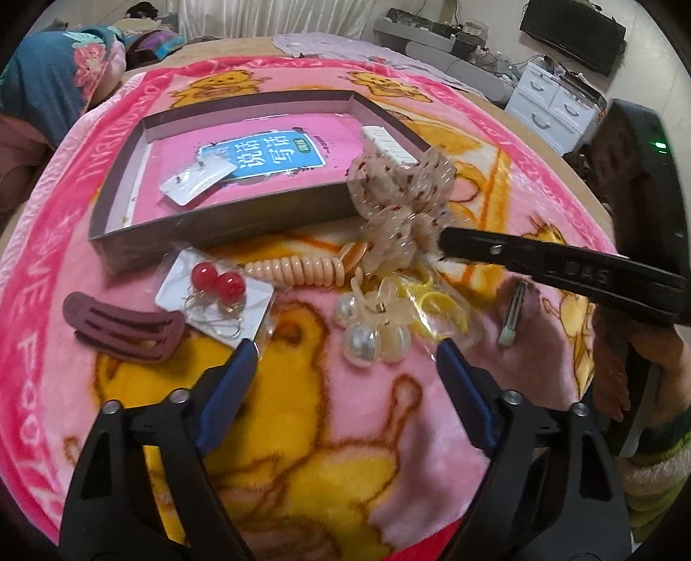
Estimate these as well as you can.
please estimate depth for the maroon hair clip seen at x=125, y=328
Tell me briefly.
Estimated at 4.4 in.
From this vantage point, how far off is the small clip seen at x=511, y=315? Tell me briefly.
Somewhere near 6.0 in.
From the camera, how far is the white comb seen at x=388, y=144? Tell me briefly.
8.6 in from the camera.
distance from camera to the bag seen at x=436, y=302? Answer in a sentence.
The camera is 6.0 in from the bag seen at x=436, y=302.
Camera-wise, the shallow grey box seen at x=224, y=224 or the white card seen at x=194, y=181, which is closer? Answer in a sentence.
That would be the shallow grey box.
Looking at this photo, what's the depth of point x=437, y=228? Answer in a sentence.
That's 6.3 in.
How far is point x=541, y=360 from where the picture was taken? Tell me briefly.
Maybe 6.3 in.
